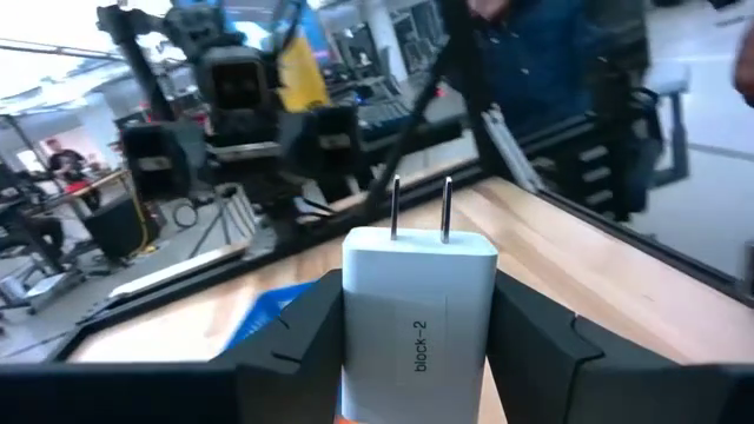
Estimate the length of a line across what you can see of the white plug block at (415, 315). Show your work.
Actual size ~ 3.2 cm
Endpoints: (344, 315), (487, 316)
Apparent size = sqrt((487 - 344)**2 + (316 - 315)**2) = 143 px
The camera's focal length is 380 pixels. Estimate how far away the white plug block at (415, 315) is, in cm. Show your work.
Depth = focal length * actual size / apparent size = 380 * 3.2 / 143 = 8.5 cm
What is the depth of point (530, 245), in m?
0.429
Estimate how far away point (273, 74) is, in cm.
33.6
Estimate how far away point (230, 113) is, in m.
0.322
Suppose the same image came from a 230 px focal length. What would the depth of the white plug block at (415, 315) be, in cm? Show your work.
Depth = focal length * actual size / apparent size = 230 * 3.2 / 143 = 5.1 cm
